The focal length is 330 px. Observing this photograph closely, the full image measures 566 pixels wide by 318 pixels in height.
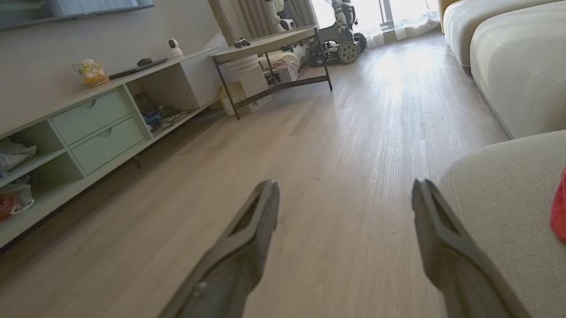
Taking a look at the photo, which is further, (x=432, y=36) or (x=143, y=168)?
(x=432, y=36)

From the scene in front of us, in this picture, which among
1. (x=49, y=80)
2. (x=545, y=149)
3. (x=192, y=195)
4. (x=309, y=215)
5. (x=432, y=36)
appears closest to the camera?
(x=545, y=149)

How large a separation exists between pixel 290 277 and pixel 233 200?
569mm

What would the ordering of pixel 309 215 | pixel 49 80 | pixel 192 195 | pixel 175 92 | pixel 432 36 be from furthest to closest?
pixel 432 36, pixel 175 92, pixel 49 80, pixel 192 195, pixel 309 215

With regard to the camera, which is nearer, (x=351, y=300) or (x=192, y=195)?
(x=351, y=300)

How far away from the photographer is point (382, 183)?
1124mm

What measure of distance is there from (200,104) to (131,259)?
4.429 feet

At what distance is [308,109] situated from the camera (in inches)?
86.17

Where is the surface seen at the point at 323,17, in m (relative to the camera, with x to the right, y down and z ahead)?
(0.455, -1.597, 3.708)

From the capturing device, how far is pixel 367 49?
140.16 inches

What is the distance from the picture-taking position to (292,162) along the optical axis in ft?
5.07

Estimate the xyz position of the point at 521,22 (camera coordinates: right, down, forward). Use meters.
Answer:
(0.860, -0.494, 1.067)

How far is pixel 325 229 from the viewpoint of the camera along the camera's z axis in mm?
1019

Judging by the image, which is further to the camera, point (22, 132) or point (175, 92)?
point (175, 92)

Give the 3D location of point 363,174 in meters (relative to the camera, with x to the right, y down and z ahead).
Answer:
(0.296, 0.058, 1.220)

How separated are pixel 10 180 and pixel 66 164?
236 millimetres

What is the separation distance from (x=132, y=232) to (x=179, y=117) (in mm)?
1009

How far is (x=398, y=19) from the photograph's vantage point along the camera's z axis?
359.9 centimetres

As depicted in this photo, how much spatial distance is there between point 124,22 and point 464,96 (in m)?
2.23

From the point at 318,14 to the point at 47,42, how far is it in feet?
8.51

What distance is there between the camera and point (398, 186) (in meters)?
1.07

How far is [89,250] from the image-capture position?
1.46 m

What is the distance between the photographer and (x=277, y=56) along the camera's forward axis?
3152 millimetres
